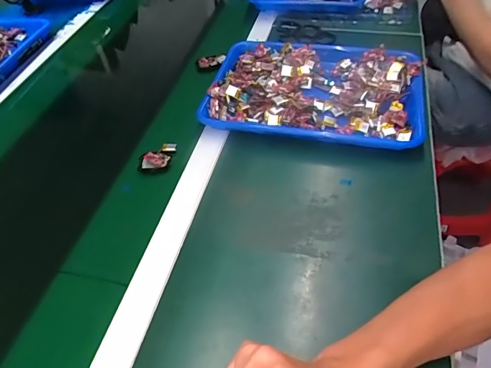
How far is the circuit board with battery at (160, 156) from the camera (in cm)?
60.2
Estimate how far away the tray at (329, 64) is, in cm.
65.9
